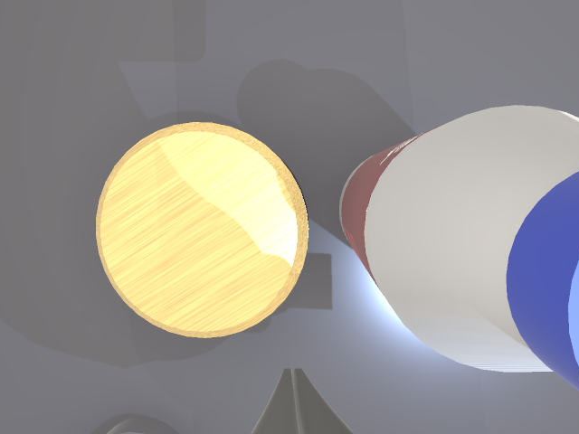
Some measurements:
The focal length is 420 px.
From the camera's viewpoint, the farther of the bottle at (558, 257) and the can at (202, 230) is the can.
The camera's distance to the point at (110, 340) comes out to 7.9 inches.
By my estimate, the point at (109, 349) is 7.9 inches from the camera.
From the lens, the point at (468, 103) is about 7.3 inches away.
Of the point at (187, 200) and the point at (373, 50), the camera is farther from the point at (373, 50).
